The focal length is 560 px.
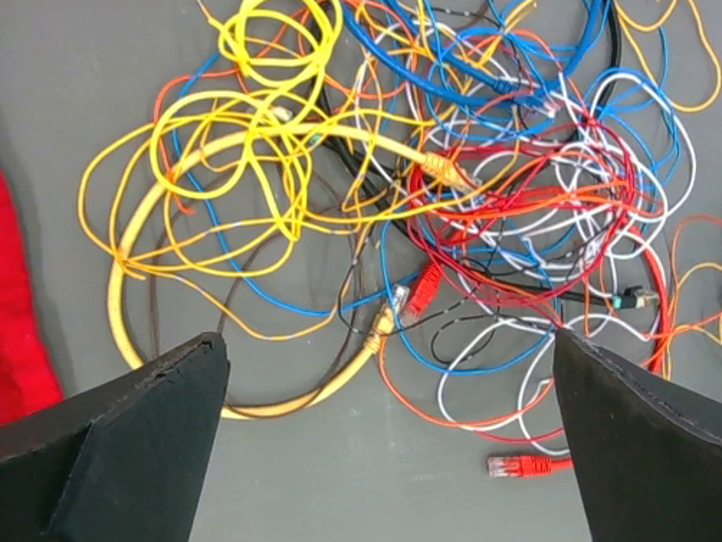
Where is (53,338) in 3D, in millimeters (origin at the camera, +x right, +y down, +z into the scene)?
(-157, 35, 292)

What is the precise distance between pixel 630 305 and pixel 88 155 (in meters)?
0.357

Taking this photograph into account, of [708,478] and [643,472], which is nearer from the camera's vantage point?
[708,478]

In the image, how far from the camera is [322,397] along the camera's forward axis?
32.9 cm

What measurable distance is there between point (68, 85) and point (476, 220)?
9.66 inches

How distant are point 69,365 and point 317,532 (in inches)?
6.53

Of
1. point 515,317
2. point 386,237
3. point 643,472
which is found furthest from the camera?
point 515,317

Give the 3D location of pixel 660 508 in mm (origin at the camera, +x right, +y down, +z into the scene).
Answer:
(48, 38, 87)

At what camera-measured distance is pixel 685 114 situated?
1.408 feet

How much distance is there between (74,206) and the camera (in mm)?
298

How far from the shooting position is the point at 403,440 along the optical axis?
34.6 centimetres

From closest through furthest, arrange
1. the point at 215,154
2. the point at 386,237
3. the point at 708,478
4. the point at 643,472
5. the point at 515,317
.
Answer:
the point at 708,478
the point at 643,472
the point at 215,154
the point at 386,237
the point at 515,317

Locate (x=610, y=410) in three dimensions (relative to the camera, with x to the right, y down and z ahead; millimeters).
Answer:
(49, 27, 108)

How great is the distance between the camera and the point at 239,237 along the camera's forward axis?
322mm

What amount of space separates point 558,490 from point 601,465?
0.982 ft

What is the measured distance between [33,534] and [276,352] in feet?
0.836

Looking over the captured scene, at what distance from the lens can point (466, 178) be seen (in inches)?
13.79

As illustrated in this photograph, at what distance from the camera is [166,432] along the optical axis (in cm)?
11.1

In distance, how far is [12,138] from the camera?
29.2cm

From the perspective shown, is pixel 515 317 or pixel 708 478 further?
pixel 515 317

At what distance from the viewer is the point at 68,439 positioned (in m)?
0.081

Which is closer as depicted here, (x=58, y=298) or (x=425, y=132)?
(x=58, y=298)

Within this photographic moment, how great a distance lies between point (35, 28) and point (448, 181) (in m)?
0.240
